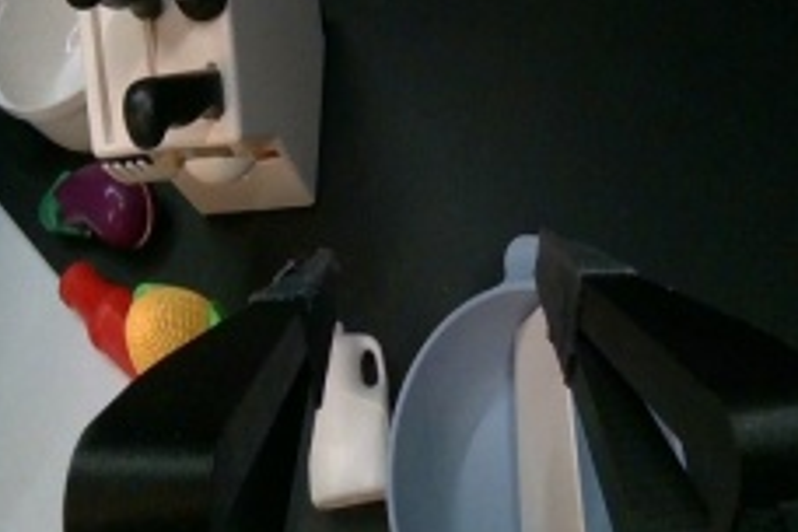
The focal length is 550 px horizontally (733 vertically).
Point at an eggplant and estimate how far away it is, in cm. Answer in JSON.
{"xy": [106, 201], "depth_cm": 36.6}
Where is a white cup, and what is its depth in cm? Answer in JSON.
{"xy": [348, 425], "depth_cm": 29.2}
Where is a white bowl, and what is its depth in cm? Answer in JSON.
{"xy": [43, 5], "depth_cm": 45.0}
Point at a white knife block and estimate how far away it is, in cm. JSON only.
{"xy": [211, 54], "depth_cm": 25.9}
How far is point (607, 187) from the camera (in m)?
0.334
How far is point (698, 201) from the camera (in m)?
0.320
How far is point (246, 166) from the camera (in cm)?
28.9
